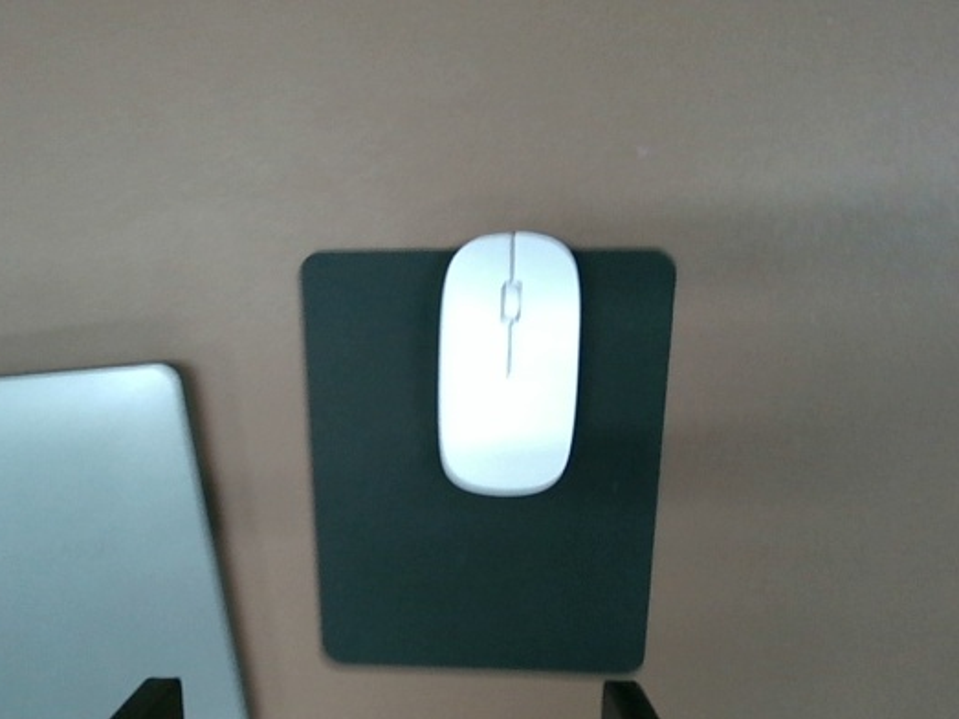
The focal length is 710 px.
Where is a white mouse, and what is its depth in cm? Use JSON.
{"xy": [510, 312], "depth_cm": 29.5}
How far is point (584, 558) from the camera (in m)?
0.34
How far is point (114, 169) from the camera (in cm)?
30.9
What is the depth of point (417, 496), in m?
0.34
